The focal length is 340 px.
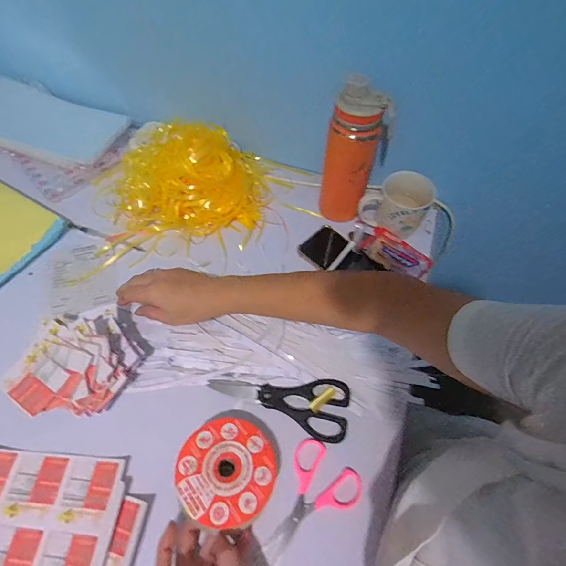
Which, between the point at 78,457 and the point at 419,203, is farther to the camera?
the point at 419,203

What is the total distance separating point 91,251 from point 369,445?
531 mm

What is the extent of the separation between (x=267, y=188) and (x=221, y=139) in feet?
0.411

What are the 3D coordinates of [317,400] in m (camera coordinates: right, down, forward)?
(0.046, 0.159, 0.459)

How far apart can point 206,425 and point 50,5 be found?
0.812 metres

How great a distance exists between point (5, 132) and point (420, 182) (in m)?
0.871

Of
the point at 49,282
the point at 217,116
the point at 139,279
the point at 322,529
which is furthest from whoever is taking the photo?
the point at 217,116

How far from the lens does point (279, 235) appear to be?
0.603m

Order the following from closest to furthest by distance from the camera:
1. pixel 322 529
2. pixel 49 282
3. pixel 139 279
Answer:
1. pixel 322 529
2. pixel 139 279
3. pixel 49 282

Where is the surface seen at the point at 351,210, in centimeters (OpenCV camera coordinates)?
(11.7, -12.4, 58.1)

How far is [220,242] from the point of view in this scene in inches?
23.73

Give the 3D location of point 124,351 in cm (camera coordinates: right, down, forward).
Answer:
(-21.2, 9.2, 45.7)

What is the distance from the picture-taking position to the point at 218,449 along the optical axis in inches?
15.41

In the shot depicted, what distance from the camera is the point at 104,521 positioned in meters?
0.387

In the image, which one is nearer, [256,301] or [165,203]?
[256,301]

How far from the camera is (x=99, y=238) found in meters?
0.596

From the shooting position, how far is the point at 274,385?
0.469 m

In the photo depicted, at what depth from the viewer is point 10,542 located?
38.4cm

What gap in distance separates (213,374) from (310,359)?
0.137m

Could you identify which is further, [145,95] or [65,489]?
[145,95]

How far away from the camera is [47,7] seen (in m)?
0.645

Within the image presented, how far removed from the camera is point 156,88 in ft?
2.364

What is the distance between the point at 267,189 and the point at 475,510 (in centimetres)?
56.3
